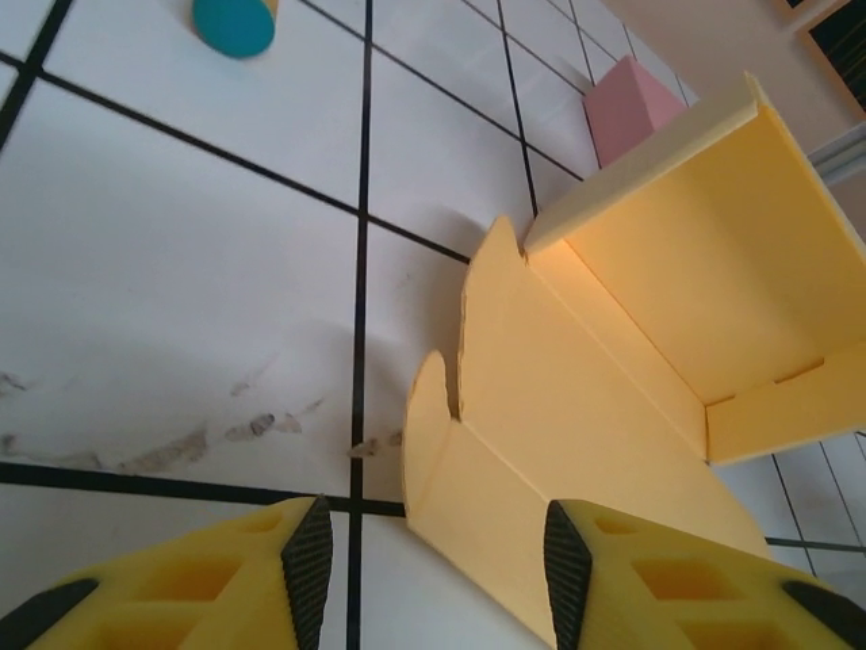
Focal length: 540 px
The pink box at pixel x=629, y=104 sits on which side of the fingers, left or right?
right
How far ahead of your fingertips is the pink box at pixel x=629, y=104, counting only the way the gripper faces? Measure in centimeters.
29.7 centimeters
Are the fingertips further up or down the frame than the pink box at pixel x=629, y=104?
down
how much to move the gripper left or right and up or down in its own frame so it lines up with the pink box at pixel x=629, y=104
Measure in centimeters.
right: 12.3 centimeters; up: 4.9 centimeters
